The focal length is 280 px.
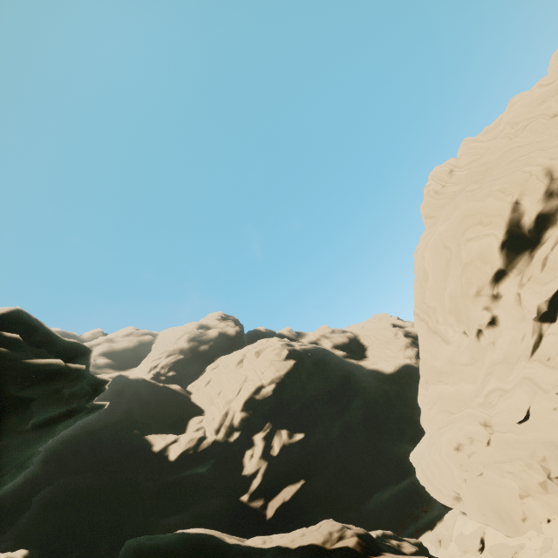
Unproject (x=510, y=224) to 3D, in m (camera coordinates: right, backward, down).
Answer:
(18.53, -22.33, -4.36)

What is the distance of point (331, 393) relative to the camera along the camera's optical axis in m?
57.1

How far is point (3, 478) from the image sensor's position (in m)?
12.0

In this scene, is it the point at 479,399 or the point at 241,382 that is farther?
the point at 241,382

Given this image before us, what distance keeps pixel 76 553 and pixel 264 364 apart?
34001 millimetres

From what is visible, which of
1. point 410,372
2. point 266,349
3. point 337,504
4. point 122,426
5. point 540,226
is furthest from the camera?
point 410,372

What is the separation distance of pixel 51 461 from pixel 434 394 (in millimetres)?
53153

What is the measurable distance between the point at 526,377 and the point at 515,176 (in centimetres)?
1606

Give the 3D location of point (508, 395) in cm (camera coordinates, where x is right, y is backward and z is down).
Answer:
(1725, -2095, 874)

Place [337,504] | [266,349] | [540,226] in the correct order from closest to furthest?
[540,226], [337,504], [266,349]

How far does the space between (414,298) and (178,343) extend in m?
59.6

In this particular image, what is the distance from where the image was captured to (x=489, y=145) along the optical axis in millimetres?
37125

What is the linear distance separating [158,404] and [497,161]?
66580 millimetres

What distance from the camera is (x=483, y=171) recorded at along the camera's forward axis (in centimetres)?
3269

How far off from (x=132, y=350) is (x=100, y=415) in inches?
1142

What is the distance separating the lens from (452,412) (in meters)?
25.0

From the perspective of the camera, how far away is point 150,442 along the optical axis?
4503cm

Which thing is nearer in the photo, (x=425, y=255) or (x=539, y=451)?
(x=539, y=451)

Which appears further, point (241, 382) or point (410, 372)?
point (410, 372)

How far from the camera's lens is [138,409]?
178ft

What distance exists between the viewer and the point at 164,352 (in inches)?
2667

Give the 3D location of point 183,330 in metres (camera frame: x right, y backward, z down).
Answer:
(-26.43, -77.25, 14.36)

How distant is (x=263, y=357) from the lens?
189 feet
